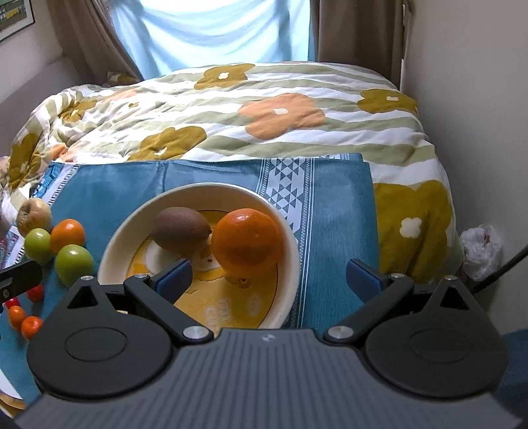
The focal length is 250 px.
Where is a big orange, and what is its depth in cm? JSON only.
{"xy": [246, 242], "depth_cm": 20.0}
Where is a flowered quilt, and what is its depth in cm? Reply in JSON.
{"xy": [288, 109], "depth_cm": 78.9}
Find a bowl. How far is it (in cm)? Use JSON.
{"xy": [257, 304], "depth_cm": 20.5}
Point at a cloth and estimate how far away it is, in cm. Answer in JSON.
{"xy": [325, 198], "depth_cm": 28.0}
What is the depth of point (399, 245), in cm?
43.4
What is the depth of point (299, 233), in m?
0.26
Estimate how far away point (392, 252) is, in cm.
43.3
